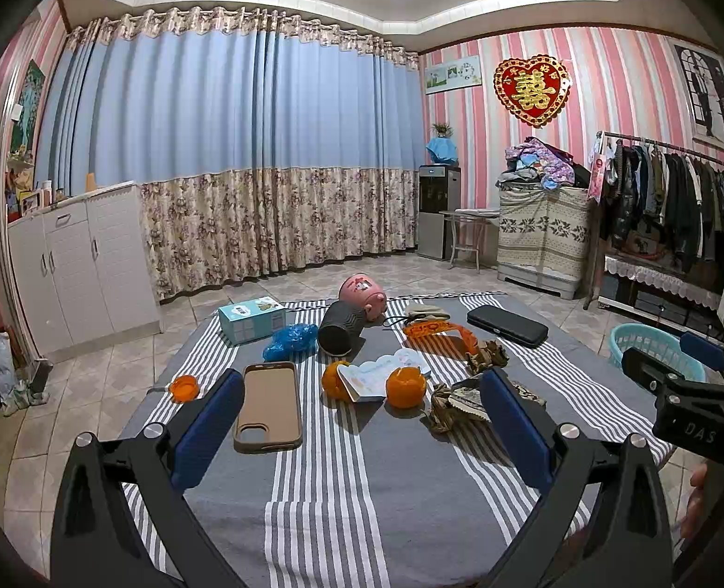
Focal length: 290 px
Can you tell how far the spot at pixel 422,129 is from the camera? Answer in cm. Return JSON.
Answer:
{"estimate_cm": 298.0}
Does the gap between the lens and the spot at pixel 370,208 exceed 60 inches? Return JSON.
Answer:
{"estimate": true}
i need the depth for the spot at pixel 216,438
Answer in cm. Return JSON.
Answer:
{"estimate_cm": 7.8}
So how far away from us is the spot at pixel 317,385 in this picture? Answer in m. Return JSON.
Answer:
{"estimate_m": 0.358}
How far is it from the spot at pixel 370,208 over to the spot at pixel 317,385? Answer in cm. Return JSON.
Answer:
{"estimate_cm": 272.1}
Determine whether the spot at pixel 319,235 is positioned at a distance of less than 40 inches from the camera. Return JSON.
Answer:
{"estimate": false}
